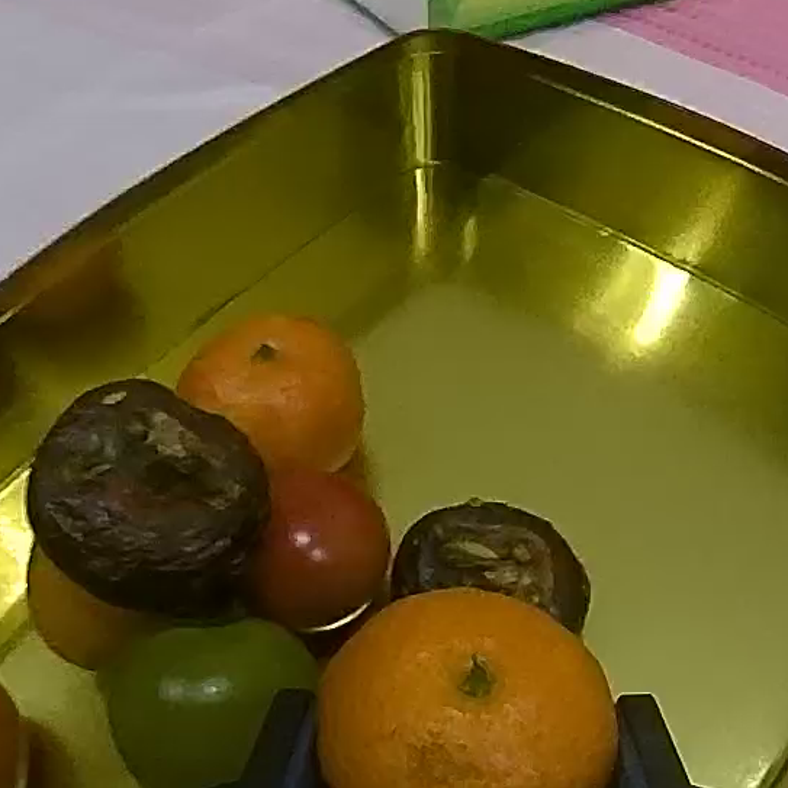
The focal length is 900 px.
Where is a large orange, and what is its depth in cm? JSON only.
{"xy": [469, 723], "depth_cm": 9.7}
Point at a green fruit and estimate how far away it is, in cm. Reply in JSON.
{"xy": [186, 697], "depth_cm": 13.6}
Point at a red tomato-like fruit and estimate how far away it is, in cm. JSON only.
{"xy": [324, 553], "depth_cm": 15.9}
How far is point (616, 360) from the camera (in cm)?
21.6
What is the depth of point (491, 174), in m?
0.255
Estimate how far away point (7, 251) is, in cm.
24.8
